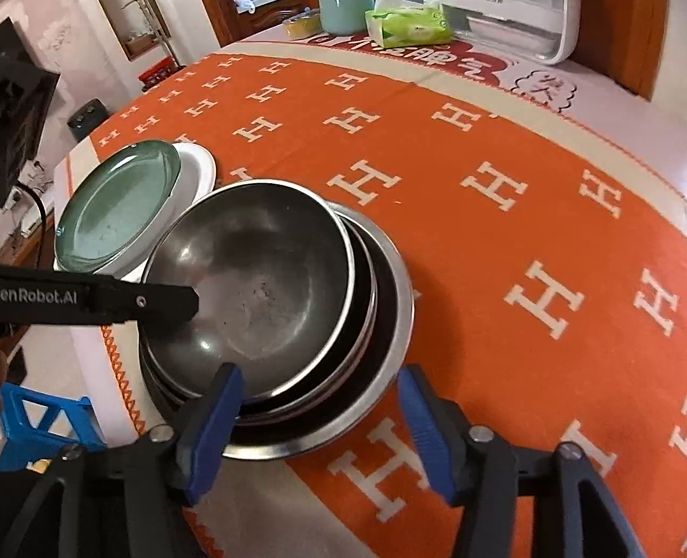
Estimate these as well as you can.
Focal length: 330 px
Input: Is the green tissue pack at 407,25 out past 760 mm from the camera? (Y/N)
Output: N
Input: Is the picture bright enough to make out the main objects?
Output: Yes, the lighting is good enough to see the main objects clearly.
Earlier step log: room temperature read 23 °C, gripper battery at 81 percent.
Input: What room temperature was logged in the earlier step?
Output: The logged room temperature was 23 °C.
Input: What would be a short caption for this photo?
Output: Gripper reaching over stacked metal bowls
Input: How far does the green tissue pack at 407,25 sit from the teal jar at 346,5? (Unit: mm)
Output: 159 mm
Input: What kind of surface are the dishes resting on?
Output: A table covered with a patterned cloth
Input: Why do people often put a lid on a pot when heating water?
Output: To trap heat so it boils faster
Input: In this picture, how far from the camera is the spot at pixel 316,499? (Unit: mm)
Output: 147 mm
Input: What is the distance between the camera and the orange cloth at 505,264? (Unit: mm)
Output: 208 mm
